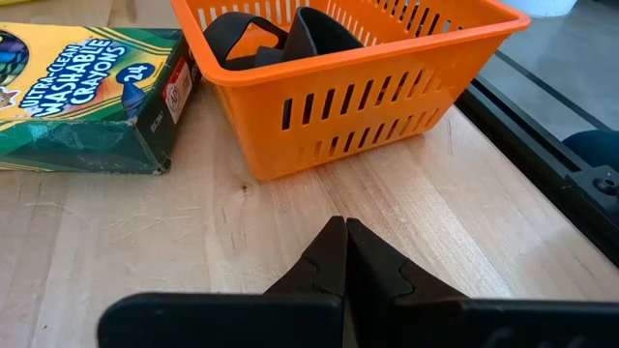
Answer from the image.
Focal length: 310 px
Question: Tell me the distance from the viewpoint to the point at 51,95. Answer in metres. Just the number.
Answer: 0.144

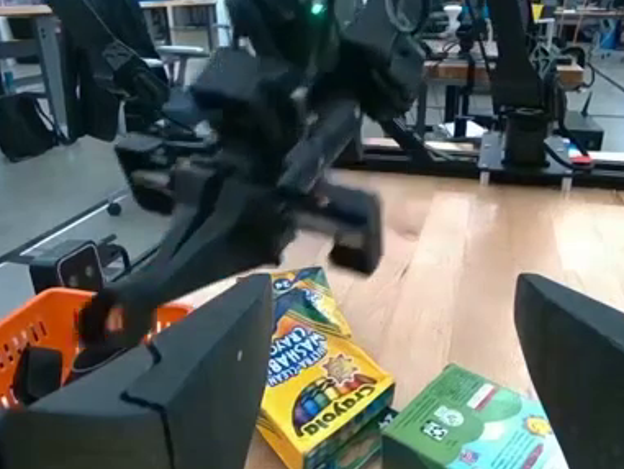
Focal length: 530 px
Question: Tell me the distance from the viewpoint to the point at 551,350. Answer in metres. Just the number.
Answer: 0.089

